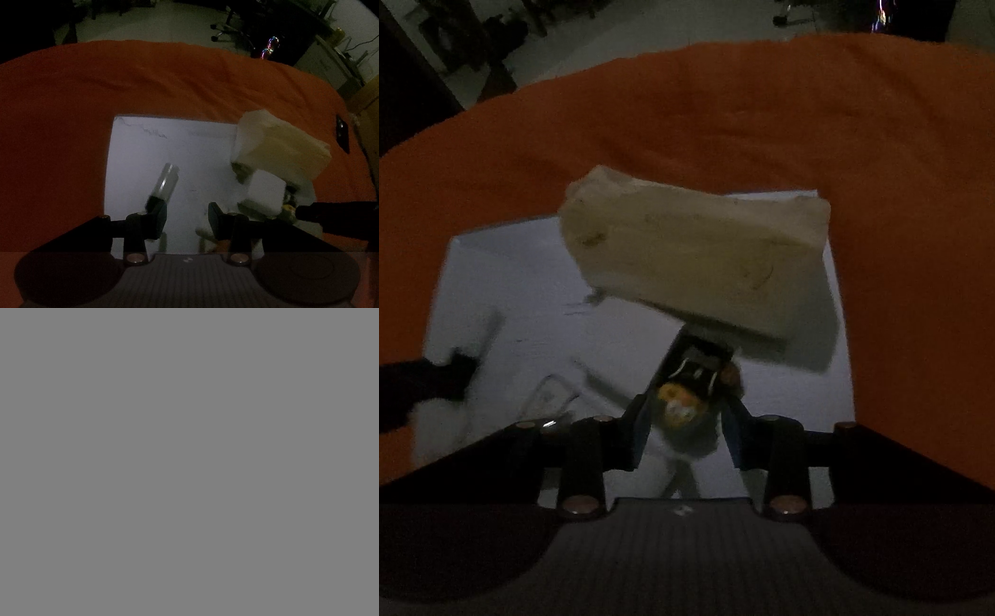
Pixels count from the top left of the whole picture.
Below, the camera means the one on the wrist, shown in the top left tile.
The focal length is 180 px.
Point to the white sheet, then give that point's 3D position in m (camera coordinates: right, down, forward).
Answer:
(142, 154), at (-0.062, -0.014, 0.233)

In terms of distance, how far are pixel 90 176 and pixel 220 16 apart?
98.75 inches

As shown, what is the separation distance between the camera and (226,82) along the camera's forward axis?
1.294ft

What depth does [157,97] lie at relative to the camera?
1.079ft

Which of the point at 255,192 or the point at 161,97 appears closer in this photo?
the point at 255,192

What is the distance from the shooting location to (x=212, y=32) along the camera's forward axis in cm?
139.5

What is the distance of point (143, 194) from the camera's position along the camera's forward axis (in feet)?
0.695

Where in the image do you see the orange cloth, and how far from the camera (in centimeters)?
(71,106), 27.4 centimeters

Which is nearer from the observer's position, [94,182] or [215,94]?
[94,182]

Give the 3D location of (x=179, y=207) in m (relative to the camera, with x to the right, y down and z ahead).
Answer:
(-0.010, 0.053, 0.217)

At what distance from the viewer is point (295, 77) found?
494 mm

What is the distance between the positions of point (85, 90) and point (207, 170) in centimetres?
29.0

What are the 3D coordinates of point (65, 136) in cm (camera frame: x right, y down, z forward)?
(-21.2, -4.9, 25.0)

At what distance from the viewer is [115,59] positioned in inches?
13.69

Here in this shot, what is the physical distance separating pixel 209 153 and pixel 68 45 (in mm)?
519

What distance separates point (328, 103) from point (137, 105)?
680 millimetres

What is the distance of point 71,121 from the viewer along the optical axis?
263mm

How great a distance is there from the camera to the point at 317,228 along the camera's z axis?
247 mm

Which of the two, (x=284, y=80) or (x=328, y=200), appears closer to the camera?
(x=328, y=200)
